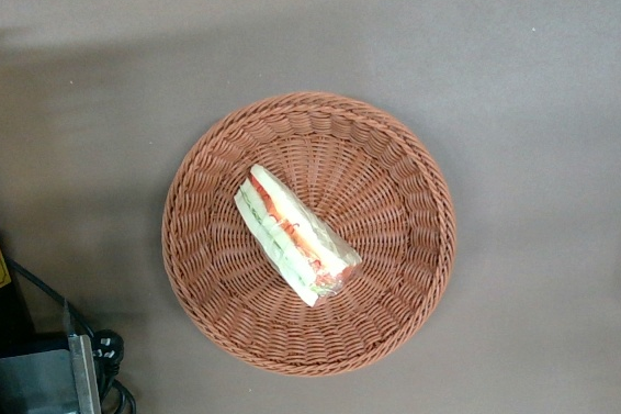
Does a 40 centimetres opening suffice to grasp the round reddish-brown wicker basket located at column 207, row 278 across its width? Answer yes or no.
yes
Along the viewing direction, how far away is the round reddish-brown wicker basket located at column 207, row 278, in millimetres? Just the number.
458
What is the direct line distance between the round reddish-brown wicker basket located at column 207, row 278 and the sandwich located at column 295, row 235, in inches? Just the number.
4.8
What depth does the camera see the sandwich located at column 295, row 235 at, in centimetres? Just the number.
39.9
